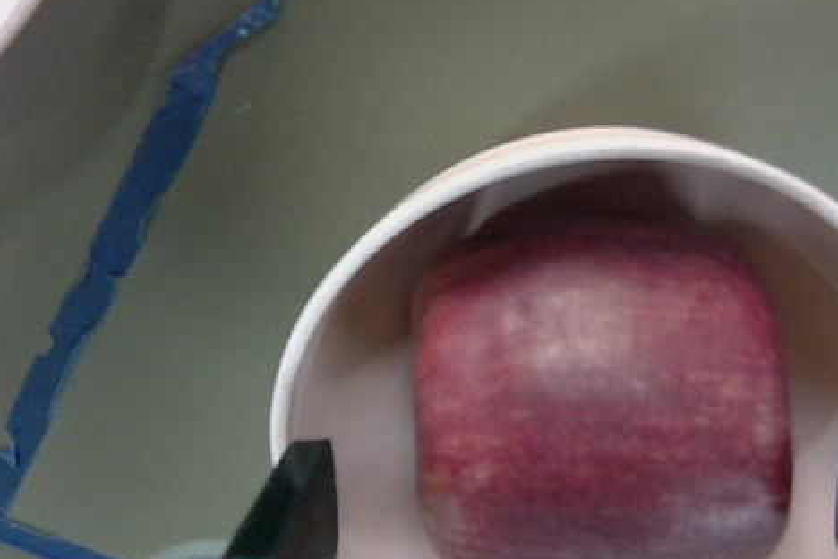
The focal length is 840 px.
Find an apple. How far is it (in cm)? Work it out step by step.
Position in the image: (602, 384)
Edge pixels: (417, 416), (787, 405)
Apparent size = √((787 − 417)² + (416 − 405)²) = 370 px
Physical size ≈ 6.1 cm
Distance = focal length × physical size / apparent size = 840 × 6.1 / 370 = 13.8 cm
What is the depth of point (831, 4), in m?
0.172
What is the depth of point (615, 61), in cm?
17.6
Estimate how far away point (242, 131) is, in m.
0.180
